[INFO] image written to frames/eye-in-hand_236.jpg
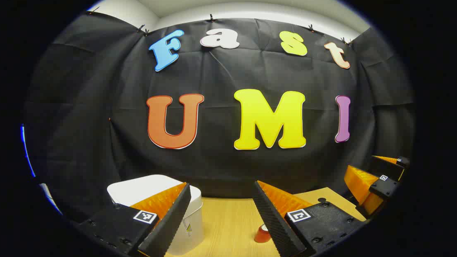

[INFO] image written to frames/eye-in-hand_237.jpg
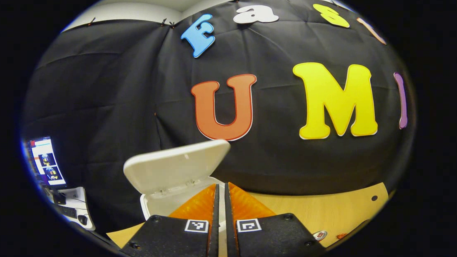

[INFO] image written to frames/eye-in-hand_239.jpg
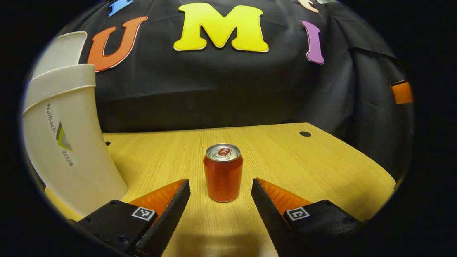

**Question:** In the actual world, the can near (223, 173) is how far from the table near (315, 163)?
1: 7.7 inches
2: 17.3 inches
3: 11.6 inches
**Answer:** 3

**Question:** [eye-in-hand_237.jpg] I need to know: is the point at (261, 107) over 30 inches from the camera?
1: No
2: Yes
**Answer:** 1

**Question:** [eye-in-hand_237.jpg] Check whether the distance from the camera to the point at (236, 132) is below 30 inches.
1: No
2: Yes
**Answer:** 2

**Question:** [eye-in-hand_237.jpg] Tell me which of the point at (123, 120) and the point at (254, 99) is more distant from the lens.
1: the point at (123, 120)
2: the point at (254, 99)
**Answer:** 1

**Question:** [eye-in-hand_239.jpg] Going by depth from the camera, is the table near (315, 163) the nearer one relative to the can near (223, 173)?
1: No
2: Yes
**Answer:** 1

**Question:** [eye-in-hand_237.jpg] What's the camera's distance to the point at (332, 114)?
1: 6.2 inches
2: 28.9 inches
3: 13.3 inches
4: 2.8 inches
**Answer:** 3

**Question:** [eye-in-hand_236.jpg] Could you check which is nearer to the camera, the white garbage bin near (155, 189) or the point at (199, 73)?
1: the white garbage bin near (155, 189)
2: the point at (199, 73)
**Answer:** 1

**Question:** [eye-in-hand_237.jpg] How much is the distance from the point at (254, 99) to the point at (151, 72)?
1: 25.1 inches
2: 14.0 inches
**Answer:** 1

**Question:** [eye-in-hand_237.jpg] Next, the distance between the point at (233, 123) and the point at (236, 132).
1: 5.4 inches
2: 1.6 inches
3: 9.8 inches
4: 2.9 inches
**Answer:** 2

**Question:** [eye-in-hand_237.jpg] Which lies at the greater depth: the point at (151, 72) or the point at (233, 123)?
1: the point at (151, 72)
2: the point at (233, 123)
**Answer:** 1

